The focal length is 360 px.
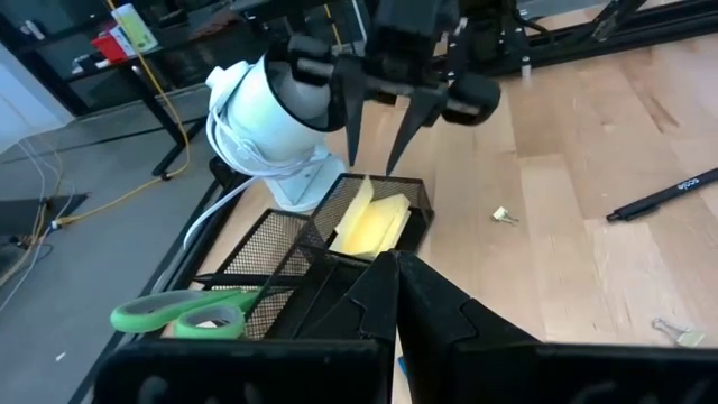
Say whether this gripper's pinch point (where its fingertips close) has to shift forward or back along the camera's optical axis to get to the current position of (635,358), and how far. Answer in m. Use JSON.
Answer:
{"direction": "back", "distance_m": 0.076}

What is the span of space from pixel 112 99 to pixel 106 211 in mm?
2223

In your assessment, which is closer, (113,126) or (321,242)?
(321,242)

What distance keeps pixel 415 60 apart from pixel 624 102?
11.35 inches

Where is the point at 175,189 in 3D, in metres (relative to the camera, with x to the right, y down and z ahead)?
(-1.221, -0.108, 2.363)

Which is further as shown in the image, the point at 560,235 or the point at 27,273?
the point at 27,273

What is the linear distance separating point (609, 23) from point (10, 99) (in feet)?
17.117

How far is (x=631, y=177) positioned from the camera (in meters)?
0.350

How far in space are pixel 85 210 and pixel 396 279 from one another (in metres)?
3.173

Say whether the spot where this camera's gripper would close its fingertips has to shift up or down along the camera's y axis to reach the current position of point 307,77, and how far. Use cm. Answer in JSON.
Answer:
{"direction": "up", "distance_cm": 13.6}

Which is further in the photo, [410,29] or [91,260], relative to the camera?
[91,260]

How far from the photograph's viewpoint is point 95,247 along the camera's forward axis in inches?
85.33

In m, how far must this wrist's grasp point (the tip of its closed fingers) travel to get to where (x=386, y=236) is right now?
0.239

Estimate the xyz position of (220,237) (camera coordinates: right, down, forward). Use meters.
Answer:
(-0.191, 0.043, 0.488)

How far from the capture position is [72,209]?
2.648 metres

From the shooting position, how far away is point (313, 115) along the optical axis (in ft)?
1.281

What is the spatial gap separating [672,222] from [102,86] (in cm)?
494.5

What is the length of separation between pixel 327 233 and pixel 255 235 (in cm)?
6.6

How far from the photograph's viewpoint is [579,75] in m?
0.489

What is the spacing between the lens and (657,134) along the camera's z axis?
377mm

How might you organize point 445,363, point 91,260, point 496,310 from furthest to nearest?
point 91,260
point 496,310
point 445,363

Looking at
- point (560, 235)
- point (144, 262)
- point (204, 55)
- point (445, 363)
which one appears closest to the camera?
point (445, 363)

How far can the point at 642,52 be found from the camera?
19.00 inches

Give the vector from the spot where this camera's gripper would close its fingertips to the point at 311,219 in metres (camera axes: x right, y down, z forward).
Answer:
(-0.053, -0.008, 0.194)

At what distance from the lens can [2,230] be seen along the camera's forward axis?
8.934ft

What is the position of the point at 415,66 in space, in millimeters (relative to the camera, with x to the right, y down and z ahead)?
(46, -120, 314)

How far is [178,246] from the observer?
6.270ft
